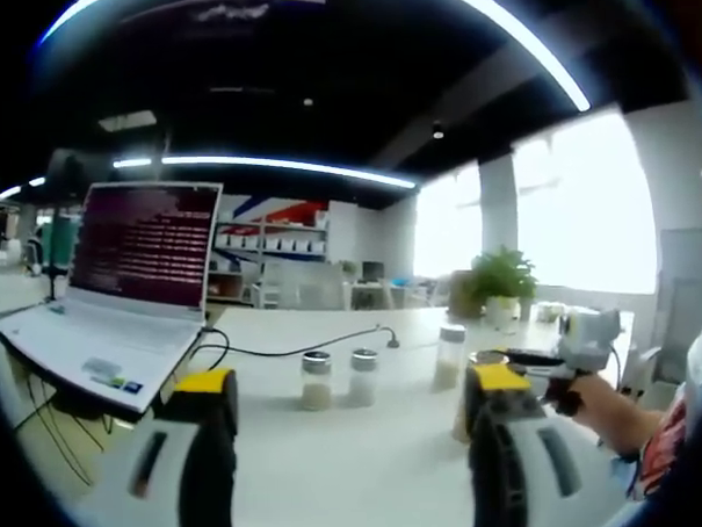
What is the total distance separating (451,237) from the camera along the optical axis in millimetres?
3587

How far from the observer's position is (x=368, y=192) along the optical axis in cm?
529.8

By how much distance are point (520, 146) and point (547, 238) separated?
1.186 meters

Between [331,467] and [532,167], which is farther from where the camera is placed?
[532,167]

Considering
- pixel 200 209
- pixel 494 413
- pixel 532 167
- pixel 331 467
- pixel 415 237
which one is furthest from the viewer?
pixel 415 237

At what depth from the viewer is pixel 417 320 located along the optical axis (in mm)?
1077

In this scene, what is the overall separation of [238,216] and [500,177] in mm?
4908

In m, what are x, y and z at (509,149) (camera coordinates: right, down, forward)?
(2.010, -1.454, 2.329)

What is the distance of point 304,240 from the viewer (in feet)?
16.658

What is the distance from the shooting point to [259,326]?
798 millimetres

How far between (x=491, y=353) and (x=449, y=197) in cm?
386.9

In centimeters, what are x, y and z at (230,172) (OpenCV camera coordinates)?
(-249.8, -189.0, 432.1)

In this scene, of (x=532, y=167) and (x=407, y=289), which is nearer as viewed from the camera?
(x=532, y=167)

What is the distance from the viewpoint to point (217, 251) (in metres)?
4.538

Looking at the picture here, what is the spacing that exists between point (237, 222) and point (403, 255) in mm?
3551

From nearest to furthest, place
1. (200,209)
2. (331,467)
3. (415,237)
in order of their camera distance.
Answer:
(331,467) < (200,209) < (415,237)

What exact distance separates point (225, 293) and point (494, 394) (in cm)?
520.6

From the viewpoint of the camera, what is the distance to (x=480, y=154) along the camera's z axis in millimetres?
2857

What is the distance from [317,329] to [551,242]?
8.343ft

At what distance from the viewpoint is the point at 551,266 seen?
1.901 m

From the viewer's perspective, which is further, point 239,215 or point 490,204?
point 239,215

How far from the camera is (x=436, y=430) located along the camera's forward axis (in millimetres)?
273

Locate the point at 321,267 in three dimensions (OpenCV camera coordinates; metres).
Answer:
(-0.196, 0.027, 1.630)
